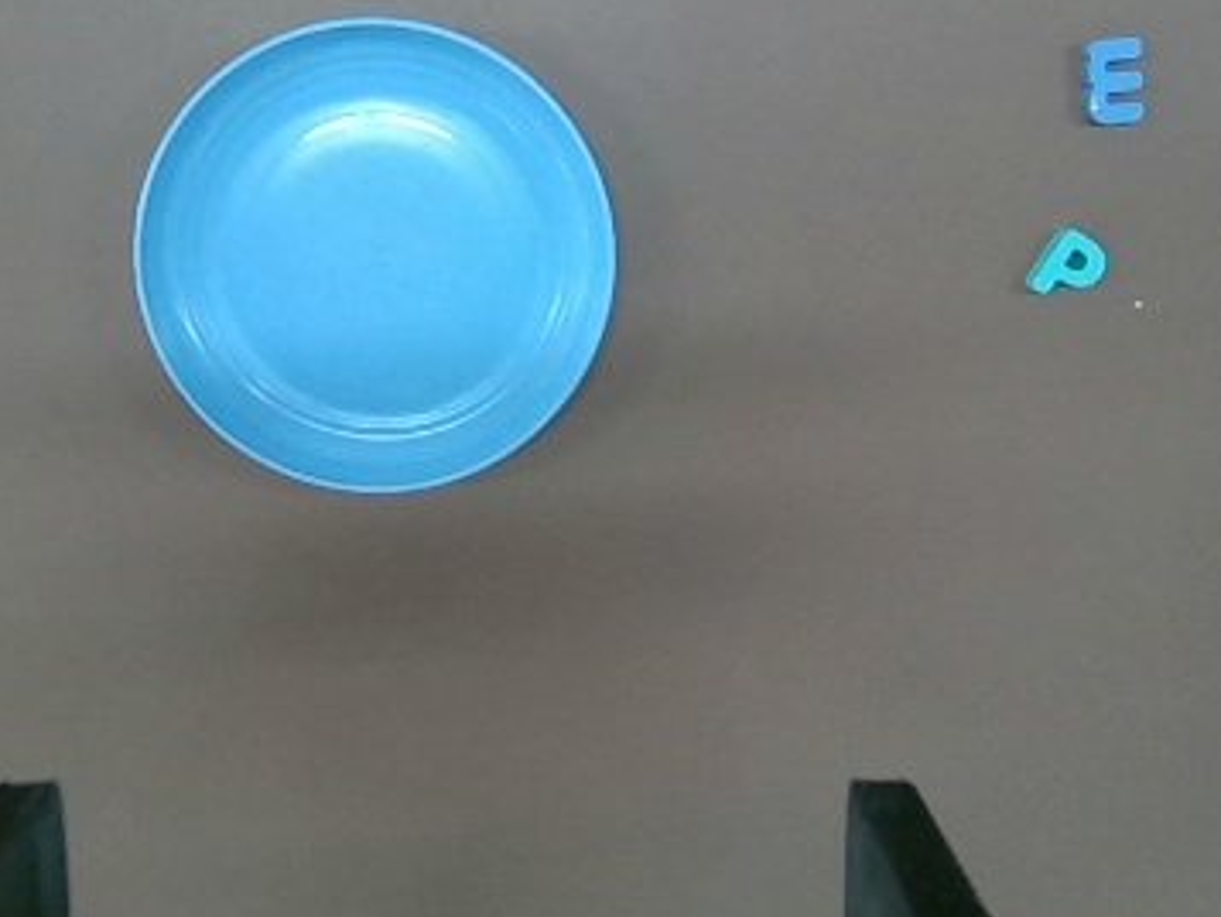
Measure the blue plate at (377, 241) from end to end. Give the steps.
Actual size ~ 19.8 cm
Edge pixels: (205, 85), (543, 424)
Size in the image = sqrt((543 - 205)**2 + (424 - 85)**2) = 479 px
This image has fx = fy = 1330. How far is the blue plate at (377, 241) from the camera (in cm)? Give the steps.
Distance = focal length * actual size / size in the image = 1330 * 19.8 / 479 = 55.0 cm
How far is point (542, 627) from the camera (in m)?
0.606
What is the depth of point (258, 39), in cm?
55.3
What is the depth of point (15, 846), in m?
0.135
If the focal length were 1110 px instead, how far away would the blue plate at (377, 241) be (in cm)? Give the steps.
Distance = focal length * actual size / size in the image = 1110 * 19.8 / 479 = 45.9 cm
